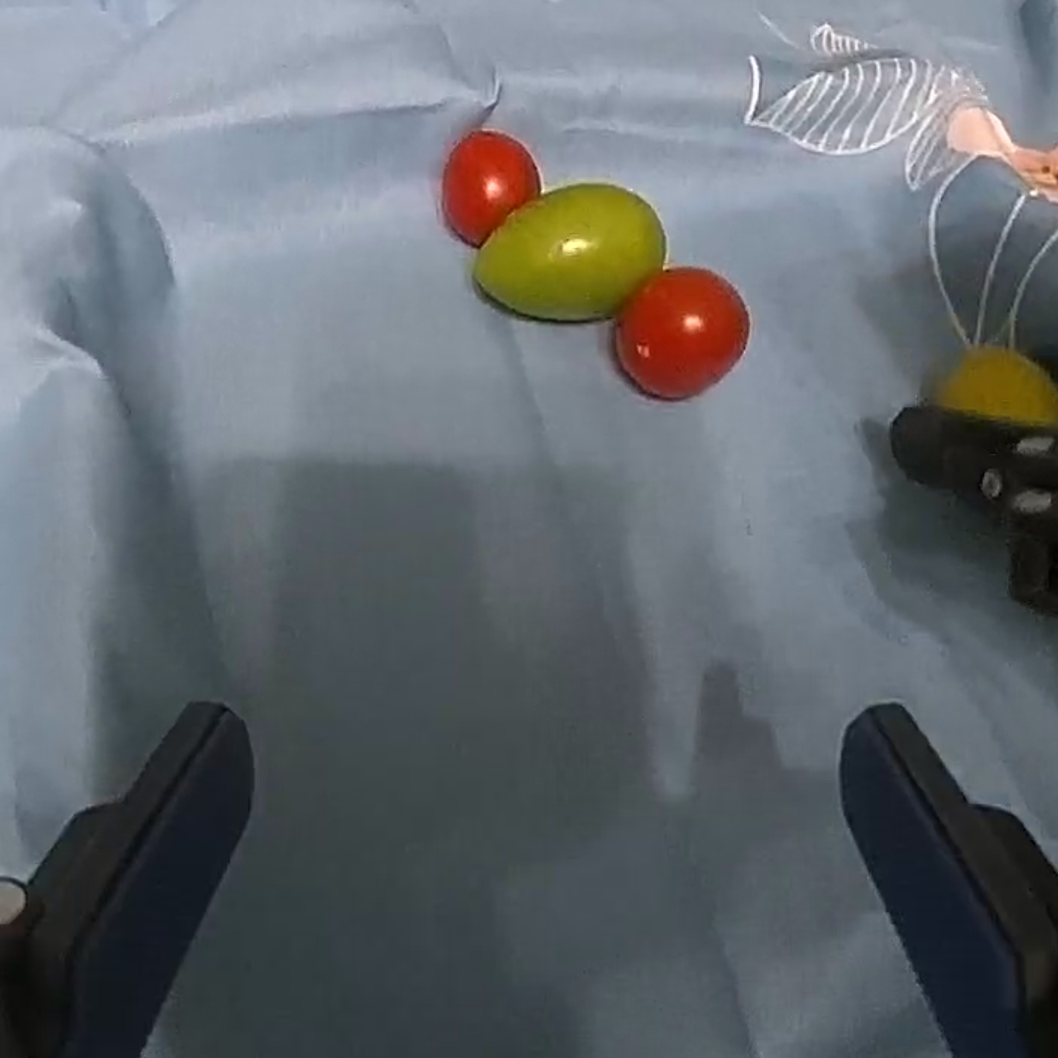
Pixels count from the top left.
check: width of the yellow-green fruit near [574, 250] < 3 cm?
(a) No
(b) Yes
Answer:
(a) No
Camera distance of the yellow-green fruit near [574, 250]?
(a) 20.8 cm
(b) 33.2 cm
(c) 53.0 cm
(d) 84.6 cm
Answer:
(a) 20.8 cm
